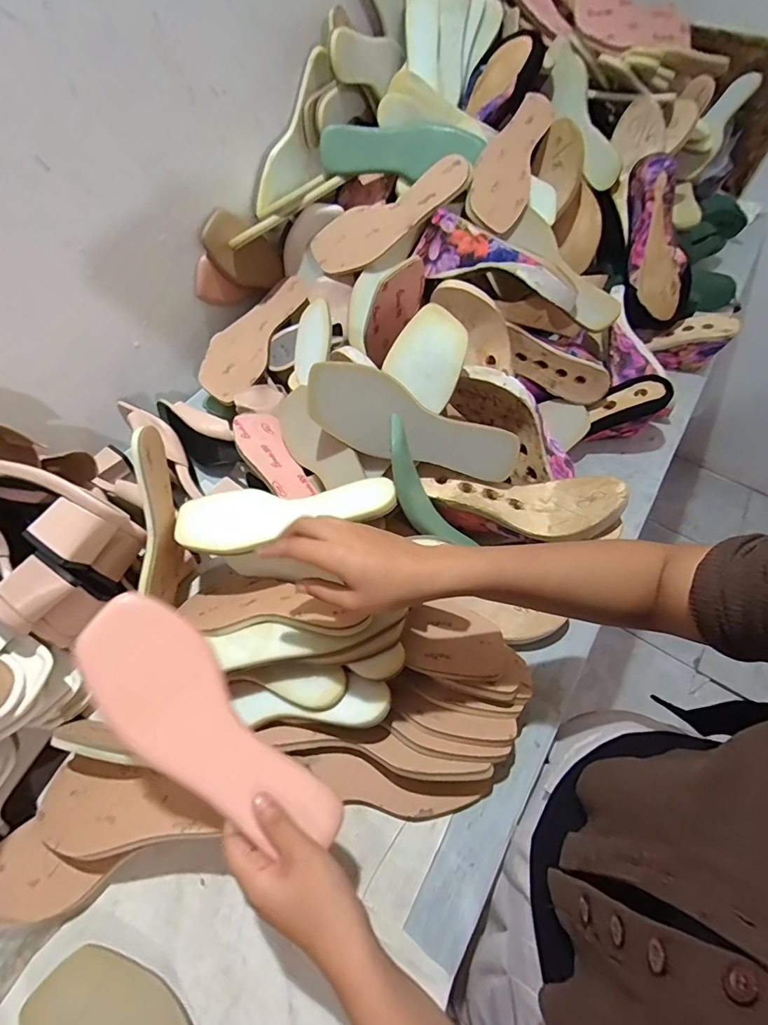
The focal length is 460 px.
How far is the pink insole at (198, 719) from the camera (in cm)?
34.7
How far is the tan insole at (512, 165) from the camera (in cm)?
65.8
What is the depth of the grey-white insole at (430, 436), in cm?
51.4
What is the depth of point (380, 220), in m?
0.649
